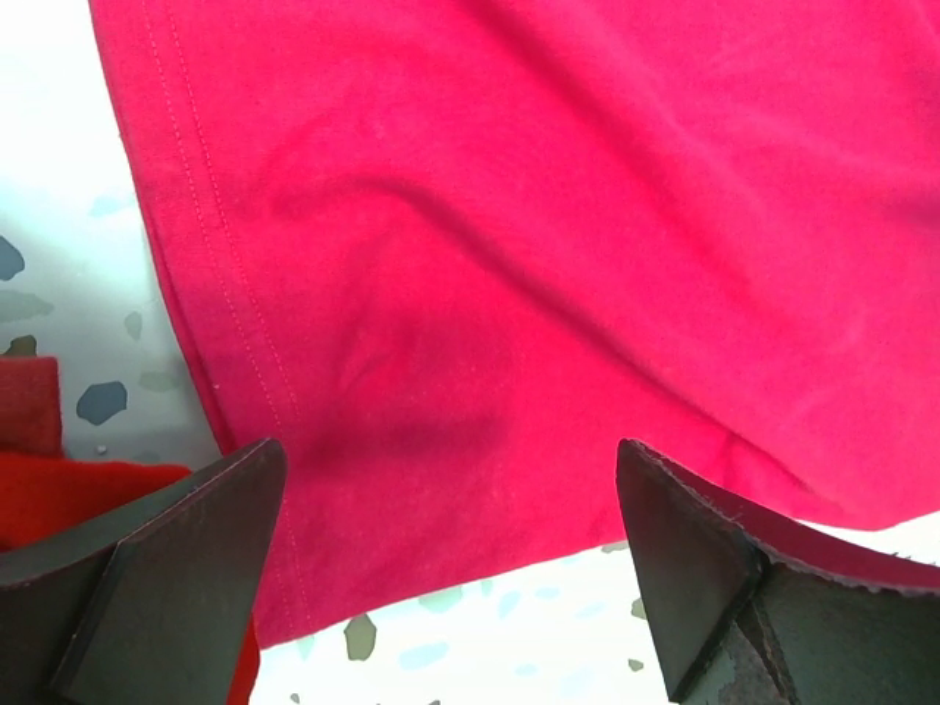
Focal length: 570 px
By how much should the gripper move forward to bring its tips level with the cloth near x=478, y=241?
8.6 centimetres
how much do we shift the wrist sideways to center the fingers on the cloth near x=478, y=241
Right: 0.8 centimetres
